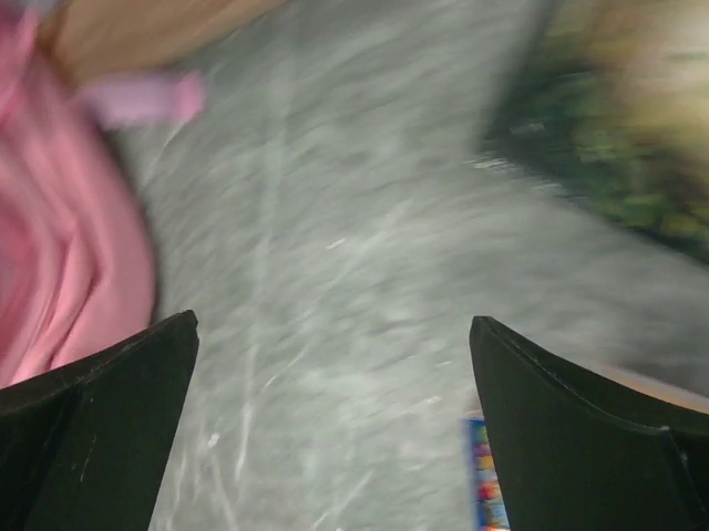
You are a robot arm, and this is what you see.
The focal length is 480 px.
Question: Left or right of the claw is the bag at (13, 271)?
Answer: left

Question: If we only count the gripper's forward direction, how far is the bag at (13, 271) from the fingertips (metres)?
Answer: 0.105m

